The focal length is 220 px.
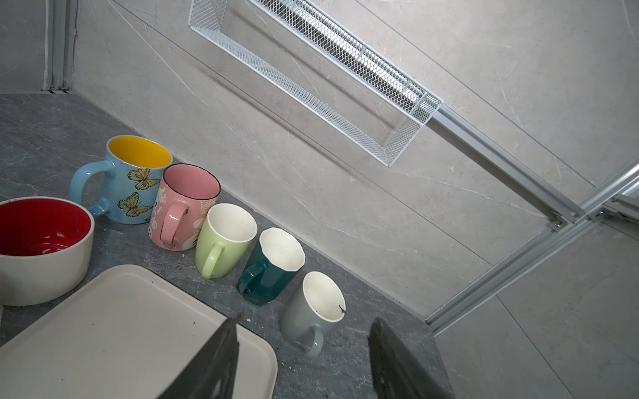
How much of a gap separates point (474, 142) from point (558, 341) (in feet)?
1.31

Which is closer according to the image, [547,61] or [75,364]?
[75,364]

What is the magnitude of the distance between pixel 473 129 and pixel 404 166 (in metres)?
0.15

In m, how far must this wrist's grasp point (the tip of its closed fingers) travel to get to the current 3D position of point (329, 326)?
0.27

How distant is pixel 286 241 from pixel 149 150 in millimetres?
271

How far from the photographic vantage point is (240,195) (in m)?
0.62

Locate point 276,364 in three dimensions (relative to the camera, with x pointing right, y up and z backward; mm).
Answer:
(-45, -224, -327)

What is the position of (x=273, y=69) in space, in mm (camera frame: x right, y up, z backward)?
(-71, 254, -468)

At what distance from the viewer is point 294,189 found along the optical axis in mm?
591

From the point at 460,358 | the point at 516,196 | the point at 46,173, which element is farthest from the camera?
the point at 460,358

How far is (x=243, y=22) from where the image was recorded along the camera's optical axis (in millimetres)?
476

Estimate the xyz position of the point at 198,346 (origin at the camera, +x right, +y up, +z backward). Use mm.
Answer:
(-147, -185, -301)

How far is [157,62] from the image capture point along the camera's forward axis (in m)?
0.53

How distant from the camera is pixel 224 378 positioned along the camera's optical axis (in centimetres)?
7.8

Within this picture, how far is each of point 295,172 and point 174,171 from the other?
0.928 feet

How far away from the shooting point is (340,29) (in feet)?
1.27

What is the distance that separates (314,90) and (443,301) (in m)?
0.65

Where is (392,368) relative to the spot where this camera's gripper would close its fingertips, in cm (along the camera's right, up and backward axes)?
(2.6, 0.1, 2.5)

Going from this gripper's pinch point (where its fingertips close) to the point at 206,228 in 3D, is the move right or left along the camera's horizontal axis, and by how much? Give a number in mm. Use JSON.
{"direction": "left", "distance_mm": 151}

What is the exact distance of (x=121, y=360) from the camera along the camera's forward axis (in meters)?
0.25

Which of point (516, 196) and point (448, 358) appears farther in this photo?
point (448, 358)

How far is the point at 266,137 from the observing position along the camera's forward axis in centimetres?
55.7

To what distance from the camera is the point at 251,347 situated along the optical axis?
337 mm

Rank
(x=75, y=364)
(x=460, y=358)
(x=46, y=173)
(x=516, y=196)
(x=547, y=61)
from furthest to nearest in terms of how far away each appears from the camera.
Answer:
1. (x=460, y=358)
2. (x=516, y=196)
3. (x=547, y=61)
4. (x=46, y=173)
5. (x=75, y=364)

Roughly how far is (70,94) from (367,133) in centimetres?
70.7

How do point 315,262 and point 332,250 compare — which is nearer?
point 315,262

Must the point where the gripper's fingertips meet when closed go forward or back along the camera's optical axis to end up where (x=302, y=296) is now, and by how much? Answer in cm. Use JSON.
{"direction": "forward", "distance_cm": 24.2}
